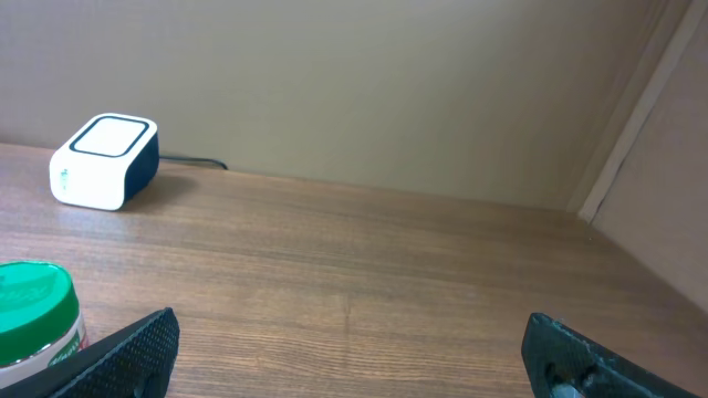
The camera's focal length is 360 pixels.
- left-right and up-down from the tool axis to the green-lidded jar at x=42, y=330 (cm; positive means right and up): [-18, -8]
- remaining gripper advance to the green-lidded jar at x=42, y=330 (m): 0.08
